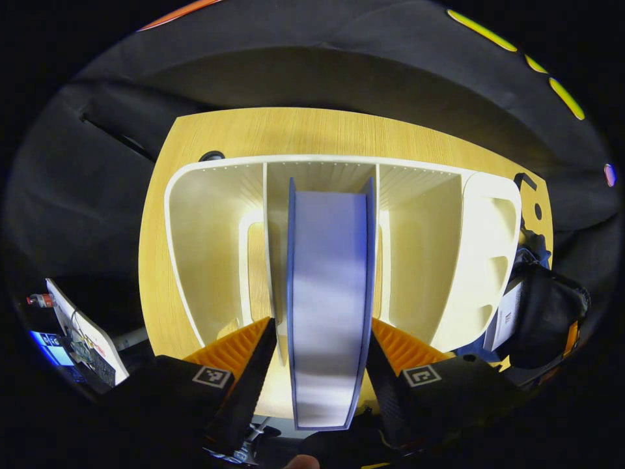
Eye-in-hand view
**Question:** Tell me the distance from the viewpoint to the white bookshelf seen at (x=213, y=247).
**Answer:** It's about 21.3 cm away.

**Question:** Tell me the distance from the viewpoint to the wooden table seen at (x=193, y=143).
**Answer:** It's about 29.9 cm away.

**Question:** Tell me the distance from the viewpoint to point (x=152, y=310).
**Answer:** It's about 27.4 cm away.

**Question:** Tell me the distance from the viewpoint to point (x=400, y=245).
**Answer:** It's about 26.4 cm away.

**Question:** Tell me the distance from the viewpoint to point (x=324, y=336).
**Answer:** It's about 10.0 cm away.

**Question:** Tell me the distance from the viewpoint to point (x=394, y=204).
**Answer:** It's about 25.5 cm away.

